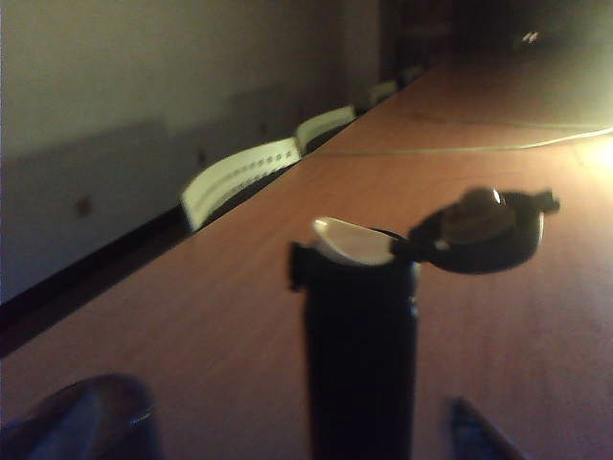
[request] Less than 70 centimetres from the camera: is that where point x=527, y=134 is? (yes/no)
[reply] no
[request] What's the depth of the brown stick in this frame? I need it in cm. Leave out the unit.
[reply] not visible
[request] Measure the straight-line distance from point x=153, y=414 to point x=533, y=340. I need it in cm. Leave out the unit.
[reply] 38.9
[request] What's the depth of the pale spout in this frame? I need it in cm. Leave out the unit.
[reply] 22.4
